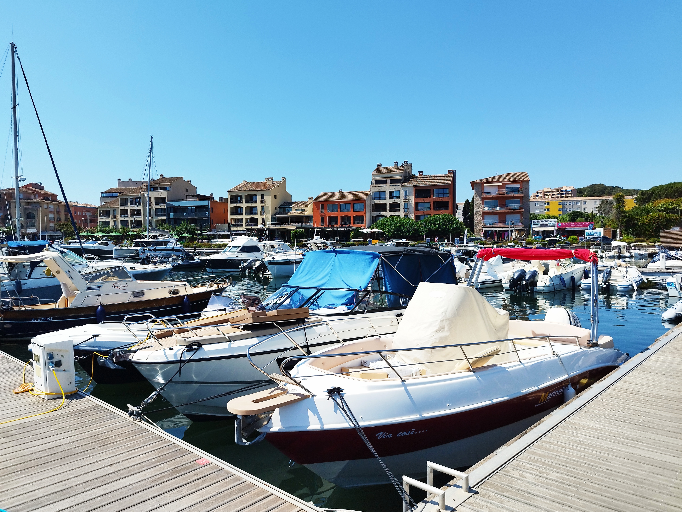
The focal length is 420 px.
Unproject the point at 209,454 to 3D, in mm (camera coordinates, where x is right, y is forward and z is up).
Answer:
(-1691, 5461, -2558)

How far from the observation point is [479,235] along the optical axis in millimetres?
67562

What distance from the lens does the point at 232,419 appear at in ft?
26.4

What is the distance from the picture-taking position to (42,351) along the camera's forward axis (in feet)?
22.4

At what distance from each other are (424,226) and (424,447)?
59565 millimetres

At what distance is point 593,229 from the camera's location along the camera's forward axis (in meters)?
61.2

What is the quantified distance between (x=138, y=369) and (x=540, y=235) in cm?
7244

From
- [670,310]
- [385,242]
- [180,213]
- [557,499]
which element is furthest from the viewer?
[180,213]

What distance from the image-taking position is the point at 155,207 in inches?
3145

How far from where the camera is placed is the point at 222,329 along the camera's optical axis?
8336 millimetres

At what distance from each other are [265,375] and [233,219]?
7463 centimetres

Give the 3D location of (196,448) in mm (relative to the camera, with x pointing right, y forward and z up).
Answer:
(-1811, 5316, -2411)

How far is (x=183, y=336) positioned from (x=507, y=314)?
5985mm

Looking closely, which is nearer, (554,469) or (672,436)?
(554,469)

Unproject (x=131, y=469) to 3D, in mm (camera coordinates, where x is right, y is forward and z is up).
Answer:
(-2310, 4668, -2352)

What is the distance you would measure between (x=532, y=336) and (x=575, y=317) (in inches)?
80.4

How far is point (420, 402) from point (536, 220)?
6892 centimetres

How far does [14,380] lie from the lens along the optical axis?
26.4ft

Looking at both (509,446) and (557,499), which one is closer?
(557,499)

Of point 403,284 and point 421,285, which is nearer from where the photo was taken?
point 421,285

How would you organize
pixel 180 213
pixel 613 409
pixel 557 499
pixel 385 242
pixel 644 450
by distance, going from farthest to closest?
pixel 180 213, pixel 385 242, pixel 613 409, pixel 644 450, pixel 557 499

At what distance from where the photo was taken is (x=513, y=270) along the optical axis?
28.5 m

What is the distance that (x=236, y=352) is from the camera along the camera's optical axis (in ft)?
24.5
